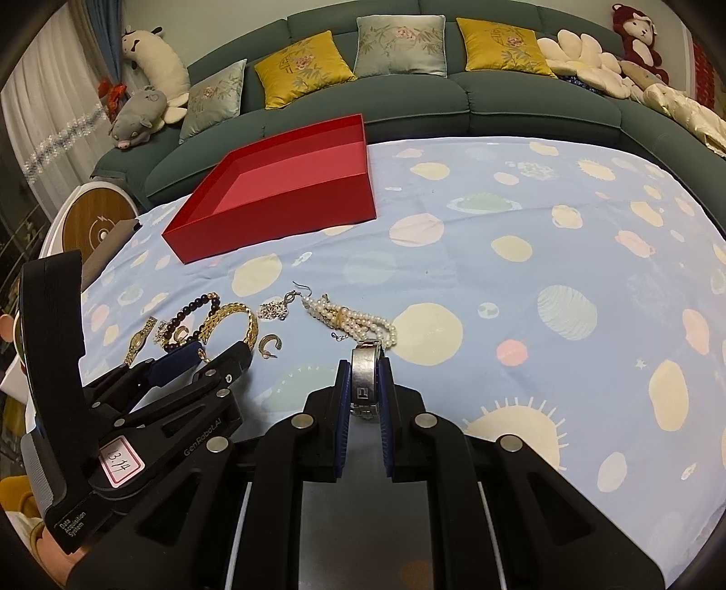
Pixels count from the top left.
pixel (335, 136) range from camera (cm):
40
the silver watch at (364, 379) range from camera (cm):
11
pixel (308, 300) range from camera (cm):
20
